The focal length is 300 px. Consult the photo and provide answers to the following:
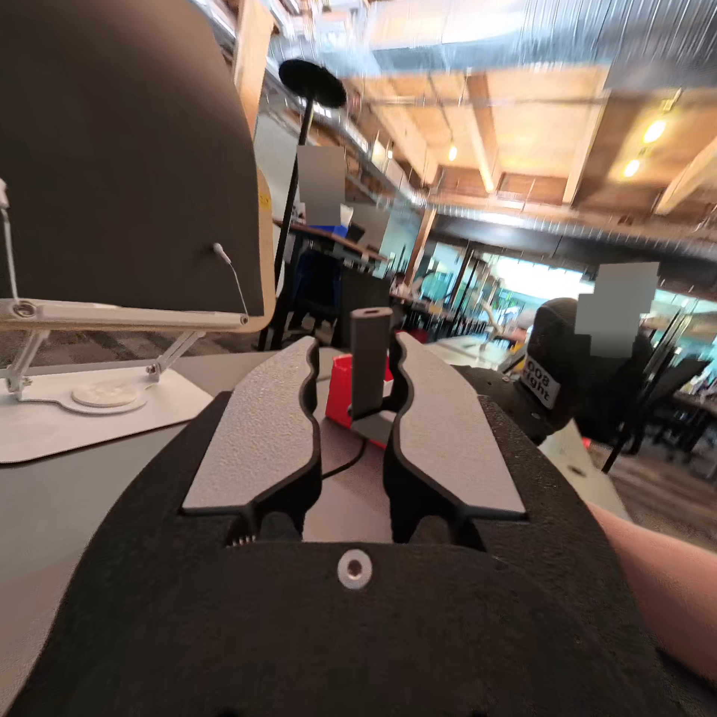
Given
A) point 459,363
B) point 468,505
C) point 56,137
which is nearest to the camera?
point 468,505

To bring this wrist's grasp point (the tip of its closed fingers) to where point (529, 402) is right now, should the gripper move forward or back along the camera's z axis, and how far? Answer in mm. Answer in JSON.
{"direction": "forward", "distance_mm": 99}

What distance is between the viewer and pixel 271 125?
4.820m

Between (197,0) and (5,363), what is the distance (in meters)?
2.807

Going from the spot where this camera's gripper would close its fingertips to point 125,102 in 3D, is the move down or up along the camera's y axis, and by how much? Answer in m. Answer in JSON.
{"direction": "up", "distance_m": 0.237}

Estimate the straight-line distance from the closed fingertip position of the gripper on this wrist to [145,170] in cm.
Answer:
31.5

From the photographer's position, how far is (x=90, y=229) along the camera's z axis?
257mm

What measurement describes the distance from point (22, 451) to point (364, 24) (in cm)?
336.9

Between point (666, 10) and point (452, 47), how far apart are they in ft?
3.791

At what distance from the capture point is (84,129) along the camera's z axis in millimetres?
257

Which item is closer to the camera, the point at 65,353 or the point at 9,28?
the point at 9,28

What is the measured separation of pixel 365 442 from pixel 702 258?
6842 millimetres

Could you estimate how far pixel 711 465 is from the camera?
3675 mm

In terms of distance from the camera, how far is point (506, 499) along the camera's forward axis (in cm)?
6.4

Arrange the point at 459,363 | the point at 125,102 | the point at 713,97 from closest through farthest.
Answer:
the point at 125,102 < the point at 459,363 < the point at 713,97

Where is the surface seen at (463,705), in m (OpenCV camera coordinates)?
(0.013, 0.043, 0.037)

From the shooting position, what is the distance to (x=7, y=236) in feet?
0.701

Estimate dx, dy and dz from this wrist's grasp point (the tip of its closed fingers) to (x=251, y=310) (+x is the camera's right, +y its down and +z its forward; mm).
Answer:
(-144, -56, 262)

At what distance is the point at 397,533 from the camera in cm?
29.9

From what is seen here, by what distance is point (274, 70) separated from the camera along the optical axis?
288.9 cm

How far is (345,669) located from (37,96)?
0.397 m

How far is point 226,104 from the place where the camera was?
1.296 ft

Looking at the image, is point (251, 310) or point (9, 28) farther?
point (251, 310)

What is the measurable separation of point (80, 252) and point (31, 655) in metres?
0.266

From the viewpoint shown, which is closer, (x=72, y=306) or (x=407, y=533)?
(x=72, y=306)

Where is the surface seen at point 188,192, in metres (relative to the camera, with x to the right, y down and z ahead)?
(-0.189, -0.185, 0.335)

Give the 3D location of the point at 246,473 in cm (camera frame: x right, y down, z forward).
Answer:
(-2.6, 2.6, 6.9)
